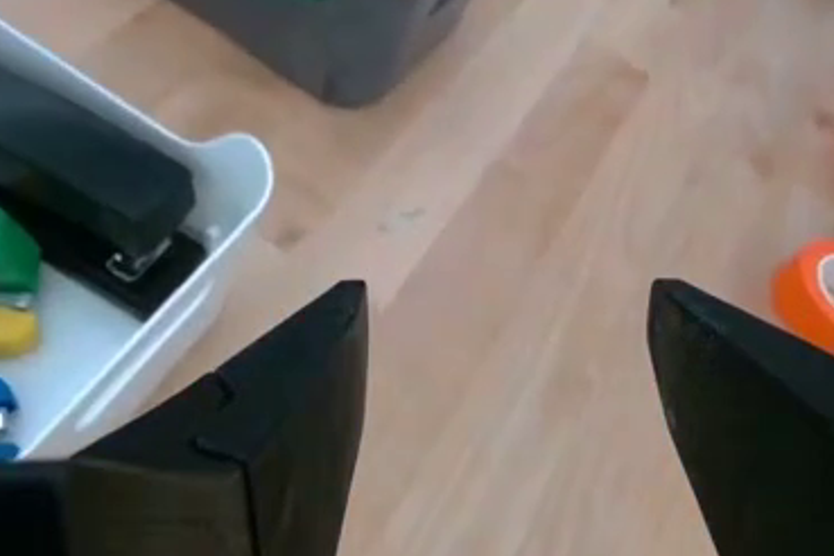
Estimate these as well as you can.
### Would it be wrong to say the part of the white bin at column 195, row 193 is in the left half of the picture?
No.

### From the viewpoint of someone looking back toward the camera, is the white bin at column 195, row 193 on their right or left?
Right.

